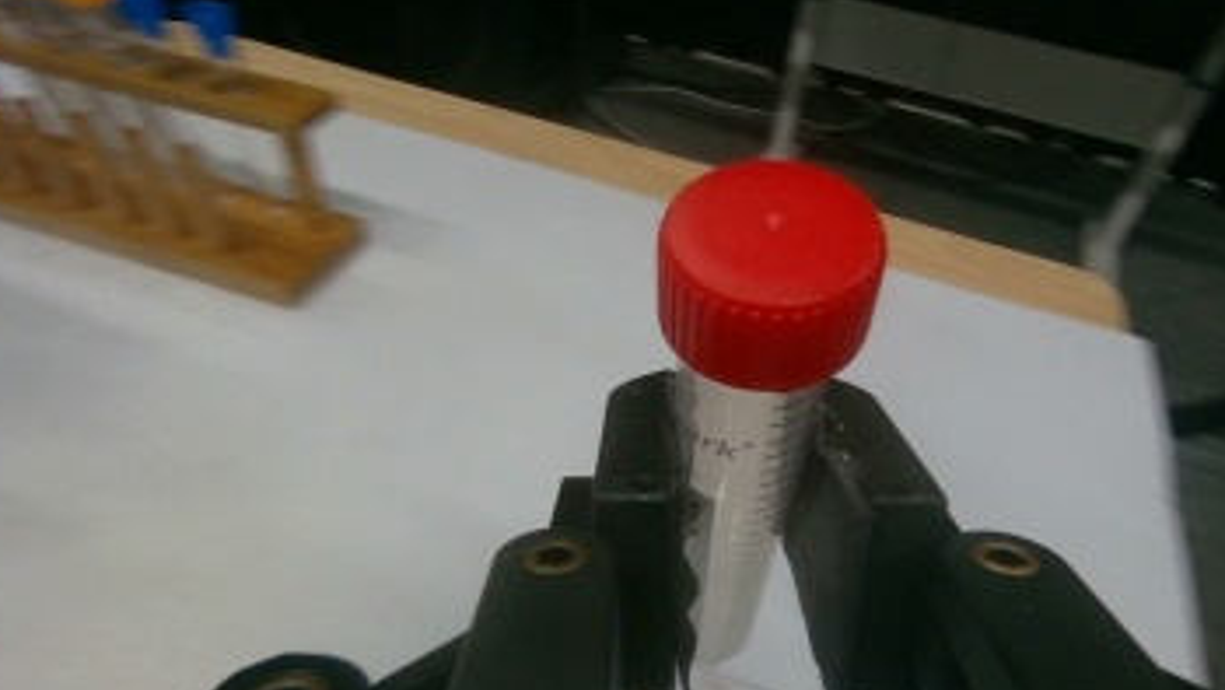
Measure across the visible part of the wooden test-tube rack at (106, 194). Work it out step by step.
True span ~ 9.9 cm
Opposite edges: (108, 246), (156, 52)
Span in the image = sqrt((156 - 108)**2 + (246 - 52)**2) = 200 px
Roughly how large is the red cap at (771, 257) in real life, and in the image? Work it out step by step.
True span ~ 1.8 cm
Opposite edges: (771, 162), (771, 390)
Span in the image = 390 - 162 = 228 px
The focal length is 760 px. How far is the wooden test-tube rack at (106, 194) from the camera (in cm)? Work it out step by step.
Depth = focal length * true span / span in the image = 760 * 9.9 / 200 = 37.6 cm
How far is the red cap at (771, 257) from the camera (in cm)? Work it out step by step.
Depth = focal length * true span / span in the image = 760 * 1.8 / 228 = 6.0 cm
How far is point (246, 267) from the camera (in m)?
0.38
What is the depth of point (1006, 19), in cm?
165.7
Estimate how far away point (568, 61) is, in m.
1.69
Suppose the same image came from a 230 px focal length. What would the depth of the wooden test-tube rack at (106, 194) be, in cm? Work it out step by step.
Depth = focal length * true span / span in the image = 230 * 9.9 / 200 = 11.4 cm
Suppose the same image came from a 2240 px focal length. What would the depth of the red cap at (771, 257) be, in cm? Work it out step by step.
Depth = focal length * true span / span in the image = 2240 * 1.8 / 228 = 17.7 cm
